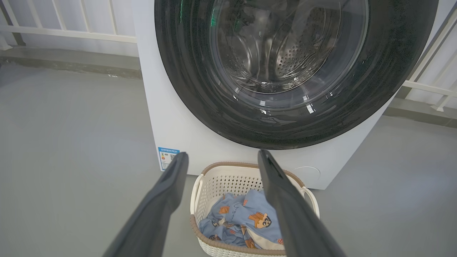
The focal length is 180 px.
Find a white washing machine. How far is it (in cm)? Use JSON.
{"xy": [275, 74], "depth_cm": 41.8}
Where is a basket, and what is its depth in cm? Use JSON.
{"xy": [232, 177], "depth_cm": 51.4}
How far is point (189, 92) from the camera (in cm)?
37.3
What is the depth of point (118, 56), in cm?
121.9
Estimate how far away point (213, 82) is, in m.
0.374
